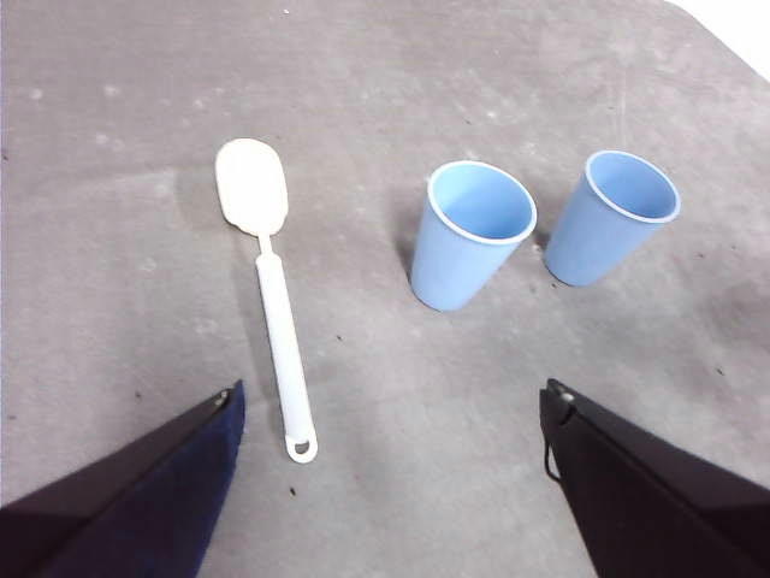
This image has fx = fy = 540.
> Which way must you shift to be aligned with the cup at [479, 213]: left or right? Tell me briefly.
The answer is right.
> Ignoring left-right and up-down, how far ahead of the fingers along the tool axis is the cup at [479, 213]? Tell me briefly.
0.326 metres or so.
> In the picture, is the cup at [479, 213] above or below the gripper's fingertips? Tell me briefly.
In the picture, the cup at [479, 213] is above the gripper's fingertips.
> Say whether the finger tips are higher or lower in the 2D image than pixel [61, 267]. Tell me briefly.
In the 2D image, the finger tips appear lower than pixel [61, 267].
